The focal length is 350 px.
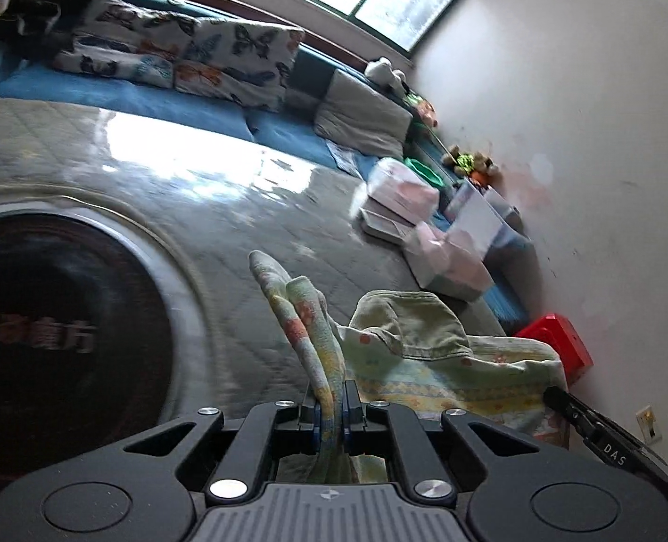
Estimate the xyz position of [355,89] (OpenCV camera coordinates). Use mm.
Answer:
(122, -1059, 1850)

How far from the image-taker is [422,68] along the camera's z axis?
8.376ft

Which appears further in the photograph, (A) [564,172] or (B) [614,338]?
(A) [564,172]

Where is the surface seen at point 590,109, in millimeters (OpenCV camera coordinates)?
(1410, -937, 1407)

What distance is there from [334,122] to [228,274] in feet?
5.881

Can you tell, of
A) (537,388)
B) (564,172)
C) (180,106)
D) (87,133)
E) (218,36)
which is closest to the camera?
(537,388)

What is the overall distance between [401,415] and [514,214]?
1801mm

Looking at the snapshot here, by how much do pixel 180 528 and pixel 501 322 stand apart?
5.028ft

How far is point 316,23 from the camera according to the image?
84.27 inches

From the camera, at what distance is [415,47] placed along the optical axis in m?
2.589

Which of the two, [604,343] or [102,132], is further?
[604,343]

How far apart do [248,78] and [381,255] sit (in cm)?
152.6

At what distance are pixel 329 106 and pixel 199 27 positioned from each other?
0.873 m

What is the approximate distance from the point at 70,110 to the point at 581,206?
77.88 inches

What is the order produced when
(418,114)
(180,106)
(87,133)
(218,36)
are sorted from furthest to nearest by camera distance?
1. (418,114)
2. (218,36)
3. (180,106)
4. (87,133)

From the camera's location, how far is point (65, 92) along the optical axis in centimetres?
87.0

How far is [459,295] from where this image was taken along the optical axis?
0.492 m

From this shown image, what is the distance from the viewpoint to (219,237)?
316mm

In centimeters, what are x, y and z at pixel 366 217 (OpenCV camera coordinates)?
(4.5, -7.6, 49.5)

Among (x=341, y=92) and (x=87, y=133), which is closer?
(x=87, y=133)

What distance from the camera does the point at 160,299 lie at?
0.776ft

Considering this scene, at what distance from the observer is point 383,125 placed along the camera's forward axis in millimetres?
1990

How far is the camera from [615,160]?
4.271ft
